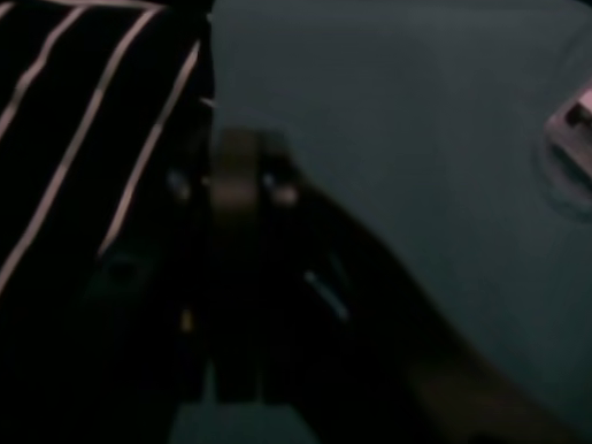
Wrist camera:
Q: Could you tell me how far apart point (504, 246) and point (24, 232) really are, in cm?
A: About 20.3 centimetres
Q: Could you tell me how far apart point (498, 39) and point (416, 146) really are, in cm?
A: About 8.1 centimetres
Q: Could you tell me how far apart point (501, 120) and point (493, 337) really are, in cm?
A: About 10.6 centimetres
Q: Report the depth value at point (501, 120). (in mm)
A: About 311 millimetres
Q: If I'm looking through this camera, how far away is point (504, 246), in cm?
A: About 28.9 centimetres
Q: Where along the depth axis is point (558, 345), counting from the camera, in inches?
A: About 11.1 inches
